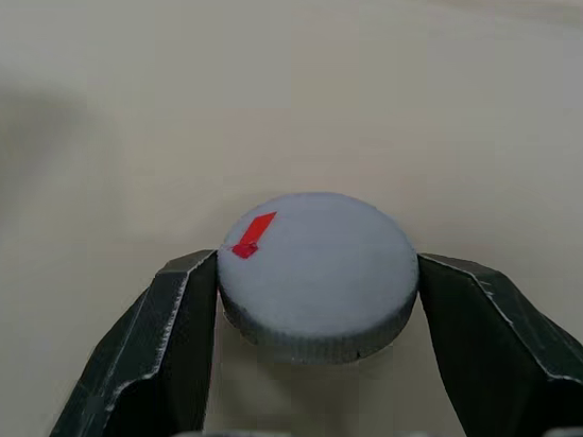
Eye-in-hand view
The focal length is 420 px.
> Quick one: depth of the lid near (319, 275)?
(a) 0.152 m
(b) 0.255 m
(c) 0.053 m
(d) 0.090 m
d
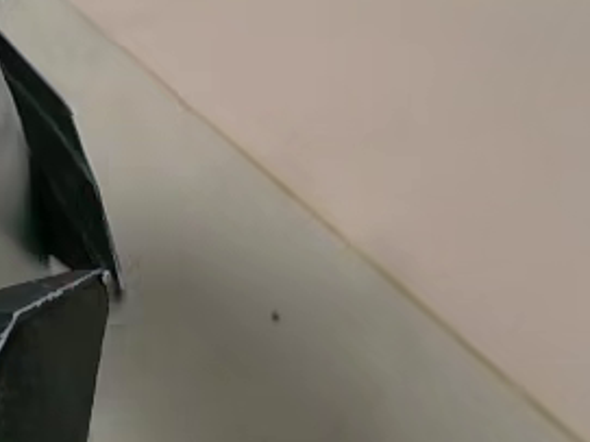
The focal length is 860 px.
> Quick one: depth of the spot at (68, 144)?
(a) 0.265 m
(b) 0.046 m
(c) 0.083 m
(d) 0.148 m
d
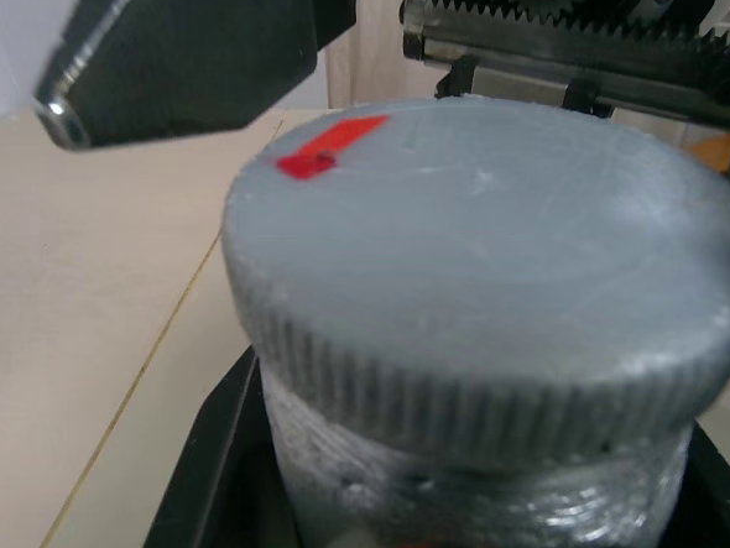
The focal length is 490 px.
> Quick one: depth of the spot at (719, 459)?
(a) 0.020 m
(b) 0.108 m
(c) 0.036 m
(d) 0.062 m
d
